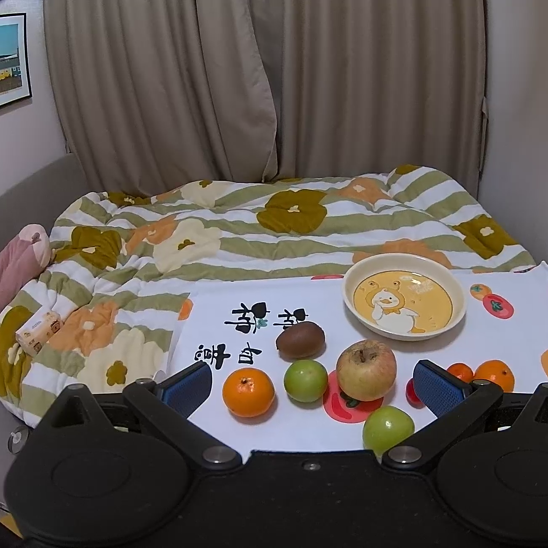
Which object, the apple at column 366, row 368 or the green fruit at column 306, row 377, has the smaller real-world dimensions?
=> green fruit
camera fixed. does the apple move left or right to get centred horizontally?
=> left
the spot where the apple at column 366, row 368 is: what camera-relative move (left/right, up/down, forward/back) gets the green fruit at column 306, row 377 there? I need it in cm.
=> right by 6.6, up by 1.5, back by 1.6
